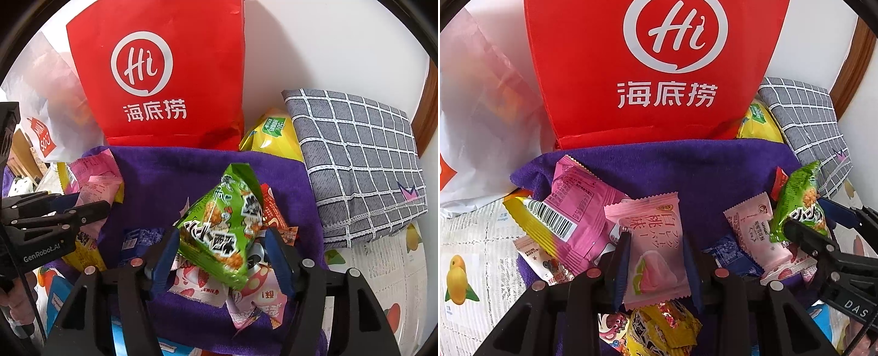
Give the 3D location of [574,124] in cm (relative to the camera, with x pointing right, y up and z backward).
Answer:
(-8.0, 5.2, -16.1)

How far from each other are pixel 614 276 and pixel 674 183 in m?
0.145

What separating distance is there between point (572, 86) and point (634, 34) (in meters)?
0.065

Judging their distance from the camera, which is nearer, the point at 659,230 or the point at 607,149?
the point at 659,230

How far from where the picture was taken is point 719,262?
13.9 cm

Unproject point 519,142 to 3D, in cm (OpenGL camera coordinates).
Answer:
(-14.1, 3.8, -15.0)

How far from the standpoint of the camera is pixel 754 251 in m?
0.144

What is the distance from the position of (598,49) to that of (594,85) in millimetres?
32

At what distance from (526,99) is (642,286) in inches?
8.02

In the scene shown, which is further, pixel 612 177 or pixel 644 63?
pixel 612 177

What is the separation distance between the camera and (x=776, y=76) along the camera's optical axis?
0.960 ft

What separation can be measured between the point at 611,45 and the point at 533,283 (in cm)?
15.5

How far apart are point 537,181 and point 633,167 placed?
0.101 meters

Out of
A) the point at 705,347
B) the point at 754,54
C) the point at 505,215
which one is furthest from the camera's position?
the point at 505,215

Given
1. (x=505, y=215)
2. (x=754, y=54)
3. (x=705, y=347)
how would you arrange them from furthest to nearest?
(x=505, y=215), (x=754, y=54), (x=705, y=347)

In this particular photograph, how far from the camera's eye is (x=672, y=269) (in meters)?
0.097

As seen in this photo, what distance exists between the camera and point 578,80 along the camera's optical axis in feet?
0.415

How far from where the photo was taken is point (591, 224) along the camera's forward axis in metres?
0.104

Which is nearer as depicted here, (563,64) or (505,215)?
(563,64)

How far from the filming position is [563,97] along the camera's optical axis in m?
0.134

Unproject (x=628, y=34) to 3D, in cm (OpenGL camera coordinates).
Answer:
(-2.1, 10.6, -10.5)

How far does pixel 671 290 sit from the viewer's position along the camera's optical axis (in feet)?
0.298

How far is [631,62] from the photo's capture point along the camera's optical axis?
0.127m
